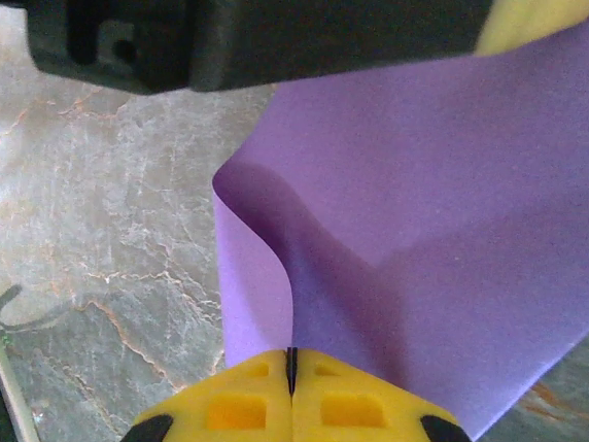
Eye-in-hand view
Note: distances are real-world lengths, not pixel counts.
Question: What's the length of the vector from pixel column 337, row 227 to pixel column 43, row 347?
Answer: Around 22.5 cm

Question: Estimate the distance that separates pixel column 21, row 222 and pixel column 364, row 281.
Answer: Around 27.3 cm

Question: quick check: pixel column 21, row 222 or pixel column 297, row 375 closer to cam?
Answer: Pixel column 297, row 375

